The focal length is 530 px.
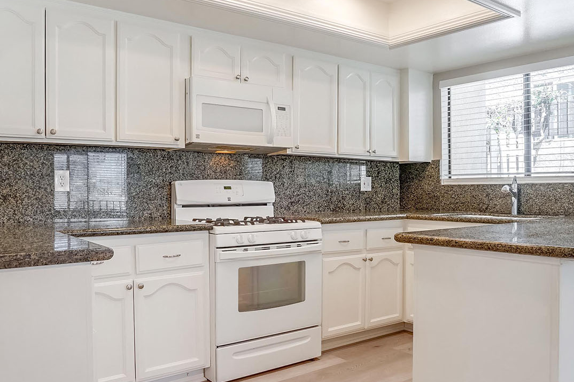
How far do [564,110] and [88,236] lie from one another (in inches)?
124

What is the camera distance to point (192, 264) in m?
2.95

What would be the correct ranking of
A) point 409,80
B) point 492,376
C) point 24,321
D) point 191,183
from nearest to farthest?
1. point 24,321
2. point 492,376
3. point 191,183
4. point 409,80

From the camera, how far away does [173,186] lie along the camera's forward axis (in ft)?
11.1

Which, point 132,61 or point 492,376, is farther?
point 132,61

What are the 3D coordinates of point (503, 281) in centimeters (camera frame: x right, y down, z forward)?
(76, 32, 181)

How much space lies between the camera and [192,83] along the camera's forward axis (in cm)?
314

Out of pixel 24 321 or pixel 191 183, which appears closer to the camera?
pixel 24 321

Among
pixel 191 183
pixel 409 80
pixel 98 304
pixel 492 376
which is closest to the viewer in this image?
pixel 492 376

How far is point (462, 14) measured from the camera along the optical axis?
3.03m

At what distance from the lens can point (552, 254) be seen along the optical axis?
1.62m

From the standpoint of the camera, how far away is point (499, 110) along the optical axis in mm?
4014

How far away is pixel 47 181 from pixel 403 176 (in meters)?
2.90

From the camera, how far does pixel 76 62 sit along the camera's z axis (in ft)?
9.53

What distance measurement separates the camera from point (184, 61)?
3.20 m

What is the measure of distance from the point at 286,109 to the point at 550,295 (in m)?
2.19

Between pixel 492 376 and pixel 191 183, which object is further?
pixel 191 183

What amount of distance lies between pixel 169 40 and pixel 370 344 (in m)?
2.39

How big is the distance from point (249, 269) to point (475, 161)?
7.09 ft

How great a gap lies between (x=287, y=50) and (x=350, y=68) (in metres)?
0.60

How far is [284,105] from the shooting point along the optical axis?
11.4 ft

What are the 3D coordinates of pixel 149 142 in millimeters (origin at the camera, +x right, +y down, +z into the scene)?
(-777, -276, 3108)

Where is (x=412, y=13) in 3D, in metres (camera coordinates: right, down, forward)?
(0.81, -1.14, 3.36)
